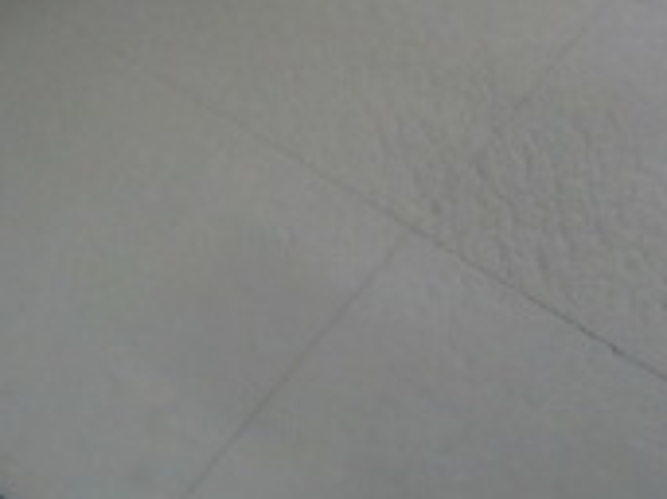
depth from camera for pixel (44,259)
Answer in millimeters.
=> 223 mm.
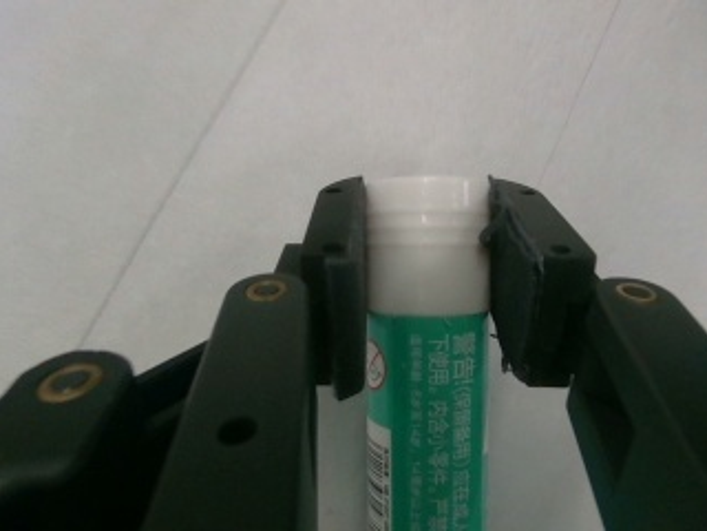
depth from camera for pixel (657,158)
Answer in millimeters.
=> 144 mm.
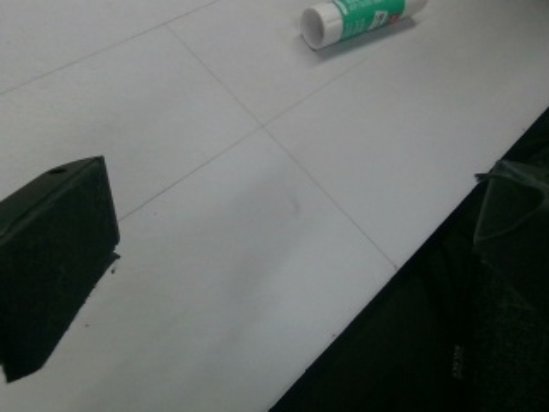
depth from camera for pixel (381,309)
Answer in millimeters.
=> 196 mm.
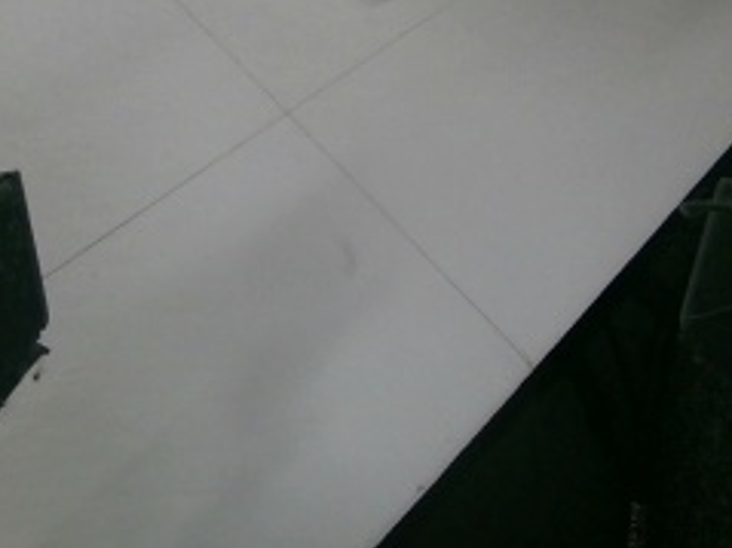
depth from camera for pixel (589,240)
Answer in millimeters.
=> 221 mm.
